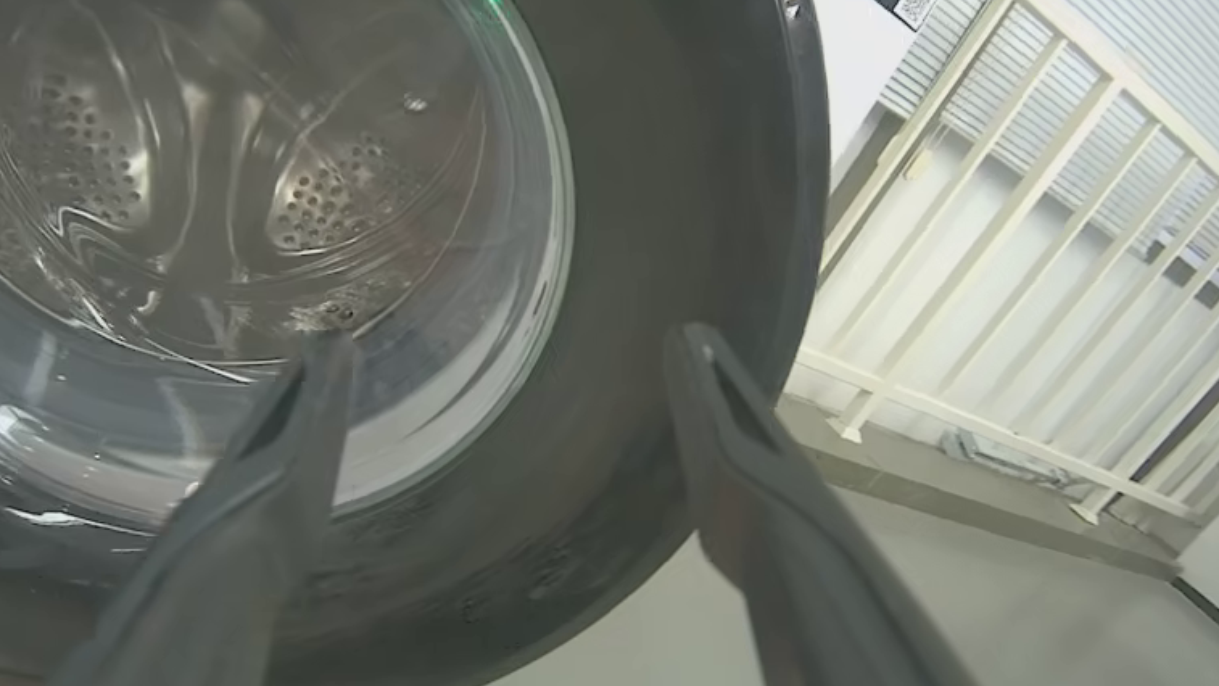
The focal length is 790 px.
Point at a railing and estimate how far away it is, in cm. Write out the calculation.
Pixel: (1082, 301)
Edge pixels: (911, 432), (1182, 118)
Size in pixels = sqrt((1182 - 911)^2 + (432 - 118)^2) = 415 px
Physical size: about 90.5 cm
Depth = focal length * physical size / size in pixels = 790 * 90.5 / 415 = 172.3 cm
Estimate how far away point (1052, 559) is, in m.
1.983
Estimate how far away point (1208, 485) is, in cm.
225.5
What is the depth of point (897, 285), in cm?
170.1
